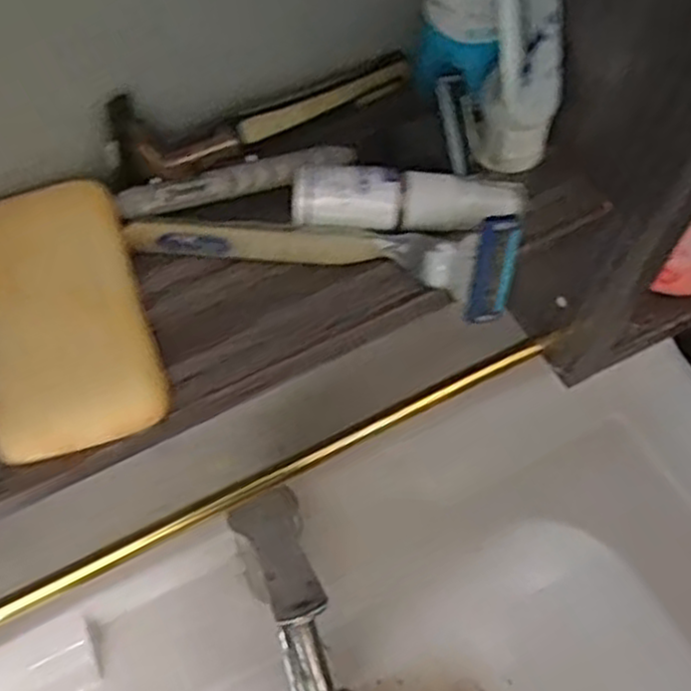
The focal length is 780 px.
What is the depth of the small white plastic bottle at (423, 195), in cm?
26.9
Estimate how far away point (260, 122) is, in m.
0.274
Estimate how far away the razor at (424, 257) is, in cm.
26.5
